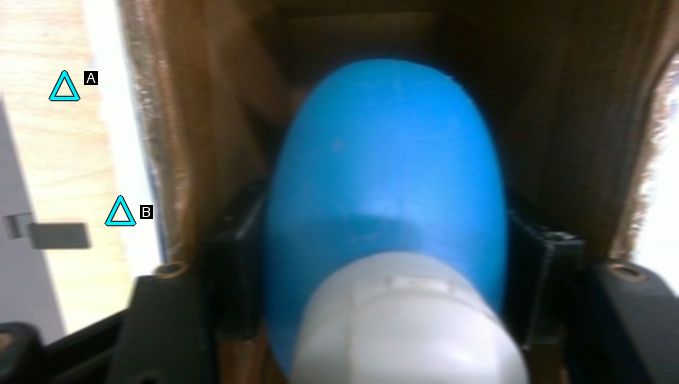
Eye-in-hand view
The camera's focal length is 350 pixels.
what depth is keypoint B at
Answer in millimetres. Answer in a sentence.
From where the picture was taken, keypoint B is about 251 millimetres away.
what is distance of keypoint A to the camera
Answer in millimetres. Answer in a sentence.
From the look of it, keypoint A is 237 millimetres from the camera.
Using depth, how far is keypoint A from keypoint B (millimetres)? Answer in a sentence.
The distance of keypoint A from keypoint B is about 93 millimetres.
